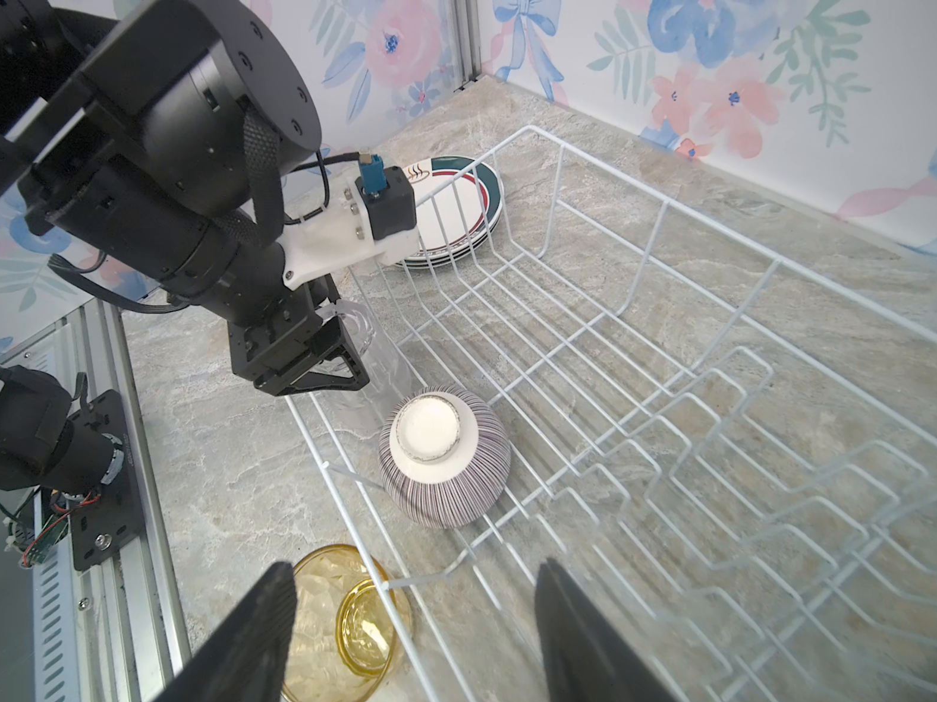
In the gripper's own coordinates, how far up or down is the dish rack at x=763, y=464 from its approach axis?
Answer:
Down 12.0 centimetres
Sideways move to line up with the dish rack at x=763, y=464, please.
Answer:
Right 27.2 centimetres
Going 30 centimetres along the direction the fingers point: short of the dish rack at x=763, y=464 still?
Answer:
No
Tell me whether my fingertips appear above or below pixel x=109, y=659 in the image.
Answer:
Above
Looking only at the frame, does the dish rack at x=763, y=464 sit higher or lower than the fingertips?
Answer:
Higher
